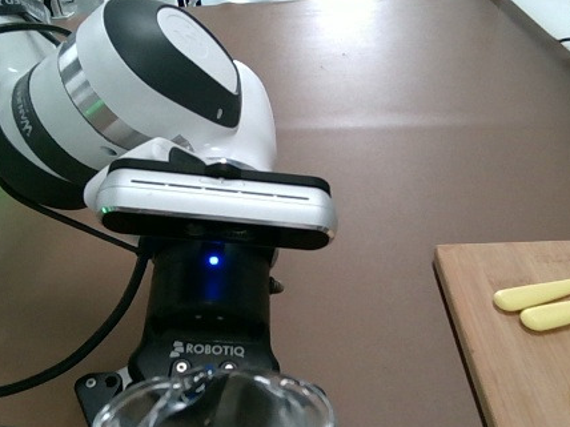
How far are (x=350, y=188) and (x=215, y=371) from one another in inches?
19.12

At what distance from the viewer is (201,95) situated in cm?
30.4

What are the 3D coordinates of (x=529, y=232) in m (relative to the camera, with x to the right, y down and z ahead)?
(0.245, 0.019, 0.521)

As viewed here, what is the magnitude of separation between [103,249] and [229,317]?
32.1 centimetres

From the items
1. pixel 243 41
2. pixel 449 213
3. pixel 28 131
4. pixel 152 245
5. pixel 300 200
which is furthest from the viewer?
pixel 243 41

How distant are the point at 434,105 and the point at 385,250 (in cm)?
35.3

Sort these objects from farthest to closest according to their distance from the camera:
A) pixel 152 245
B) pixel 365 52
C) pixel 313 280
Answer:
pixel 365 52
pixel 313 280
pixel 152 245

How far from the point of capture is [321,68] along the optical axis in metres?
0.934

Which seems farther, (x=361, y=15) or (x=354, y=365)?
(x=361, y=15)

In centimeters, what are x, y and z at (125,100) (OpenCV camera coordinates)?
(-9.0, -6.4, 28.9)

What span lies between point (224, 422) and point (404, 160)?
562 millimetres

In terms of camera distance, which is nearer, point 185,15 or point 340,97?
point 185,15

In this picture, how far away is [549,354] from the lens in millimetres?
378

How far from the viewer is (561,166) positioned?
24.22 inches

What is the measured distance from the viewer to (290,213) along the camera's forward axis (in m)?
0.248

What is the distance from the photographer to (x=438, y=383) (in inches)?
15.06

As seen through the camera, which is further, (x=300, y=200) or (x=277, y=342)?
(x=277, y=342)

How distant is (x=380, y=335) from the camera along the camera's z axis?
0.424 meters

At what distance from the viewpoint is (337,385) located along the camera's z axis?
0.387 meters

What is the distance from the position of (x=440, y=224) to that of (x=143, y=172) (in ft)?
1.226

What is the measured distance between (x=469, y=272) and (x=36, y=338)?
38.4 cm

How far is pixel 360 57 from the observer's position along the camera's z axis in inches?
38.04

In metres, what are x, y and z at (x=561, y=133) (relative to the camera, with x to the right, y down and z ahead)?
(0.362, -0.105, 0.682)
